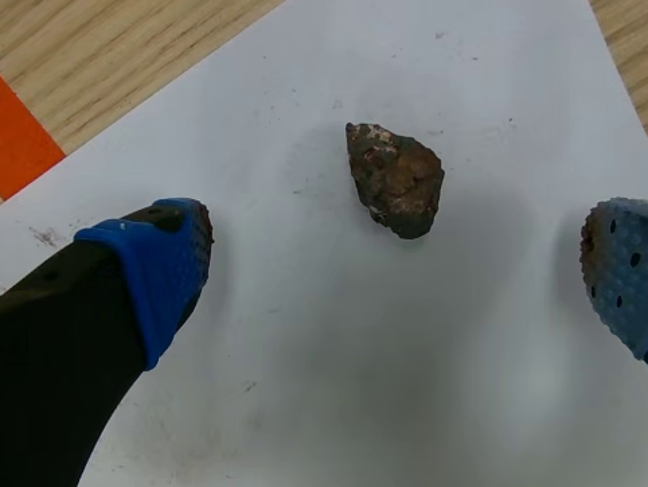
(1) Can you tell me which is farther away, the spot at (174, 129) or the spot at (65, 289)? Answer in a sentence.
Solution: Comparing the spot at (65, 289) and the spot at (174, 129), the more distant object is the spot at (174, 129).
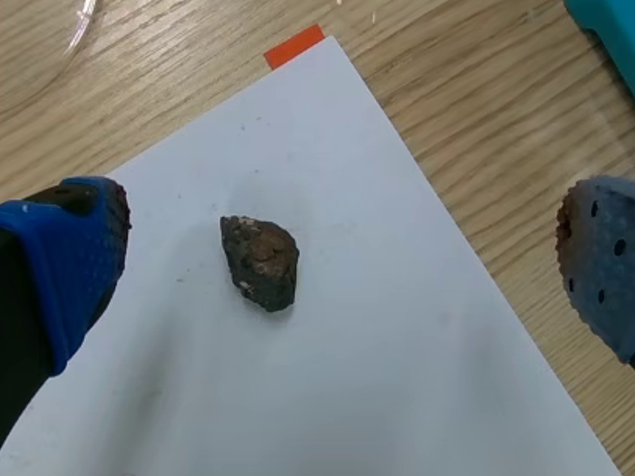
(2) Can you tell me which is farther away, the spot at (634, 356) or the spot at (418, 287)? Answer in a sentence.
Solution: Comparing the spot at (418, 287) and the spot at (634, 356), the more distant object is the spot at (418, 287).
